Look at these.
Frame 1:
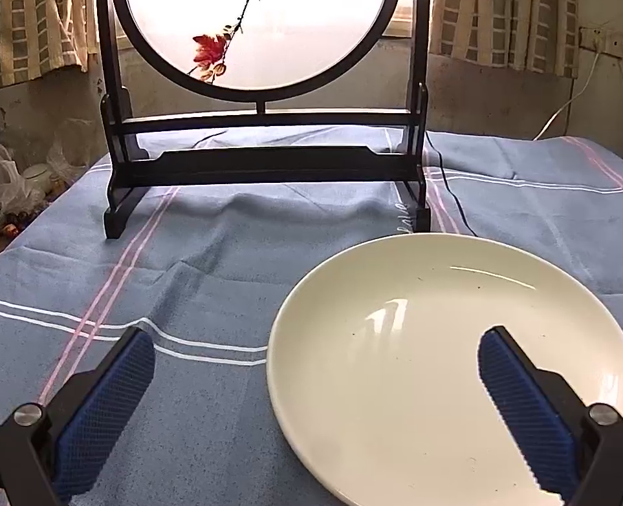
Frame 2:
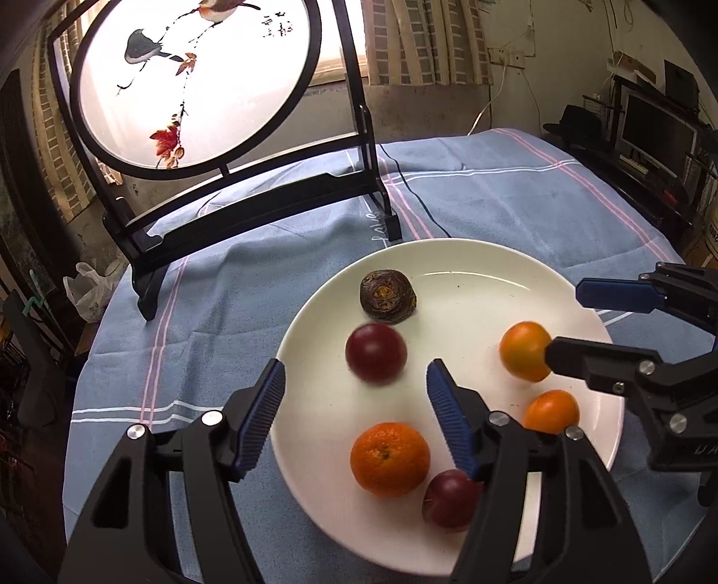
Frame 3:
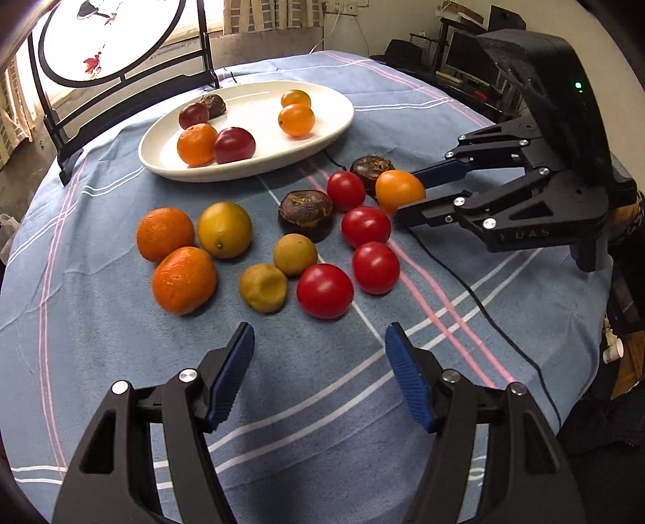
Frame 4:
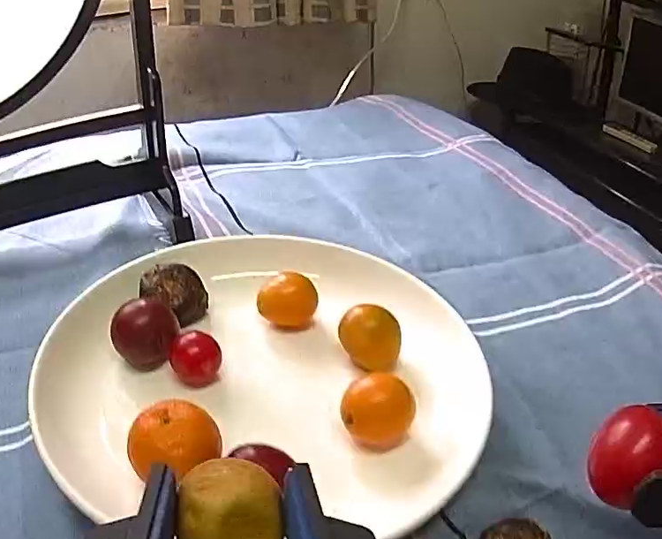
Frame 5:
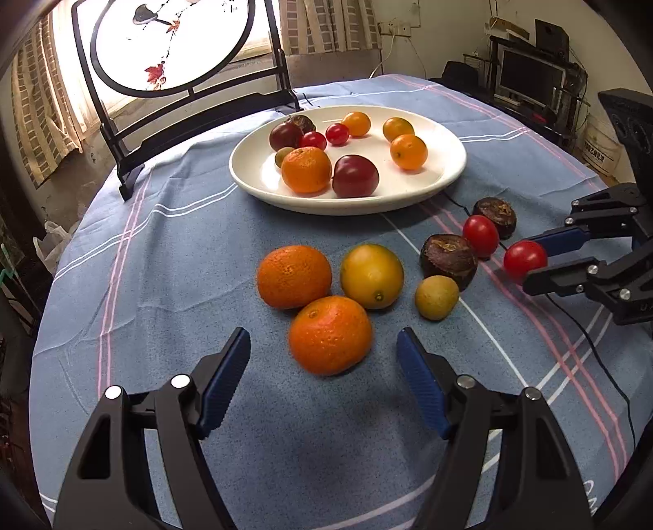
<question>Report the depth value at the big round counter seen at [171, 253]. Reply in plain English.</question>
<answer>From the viewpoint of this photo, the big round counter seen at [171, 253] is 0.203m away.</answer>
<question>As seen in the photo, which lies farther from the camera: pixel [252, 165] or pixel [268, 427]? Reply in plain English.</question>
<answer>Out of pixel [252, 165] and pixel [268, 427], the one further from the camera is pixel [252, 165].</answer>
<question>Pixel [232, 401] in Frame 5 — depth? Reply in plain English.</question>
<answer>From where the picture was taken, pixel [232, 401] in Frame 5 is about 0.121m away.</answer>
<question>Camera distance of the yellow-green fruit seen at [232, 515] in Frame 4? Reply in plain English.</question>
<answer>The camera is separated from the yellow-green fruit seen at [232, 515] in Frame 4 by 0.104m.</answer>
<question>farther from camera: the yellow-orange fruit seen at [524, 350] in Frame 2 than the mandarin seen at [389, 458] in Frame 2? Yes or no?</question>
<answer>Yes.</answer>
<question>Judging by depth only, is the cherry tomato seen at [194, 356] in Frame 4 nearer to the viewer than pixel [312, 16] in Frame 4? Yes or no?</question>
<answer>Yes.</answer>
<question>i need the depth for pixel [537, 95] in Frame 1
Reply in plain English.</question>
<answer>Seen from the camera, pixel [537, 95] in Frame 1 lies at a depth of 0.983m.</answer>
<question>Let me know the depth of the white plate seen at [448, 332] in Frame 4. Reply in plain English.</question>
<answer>In camera coordinates, the white plate seen at [448, 332] in Frame 4 has a depth of 0.333m.</answer>
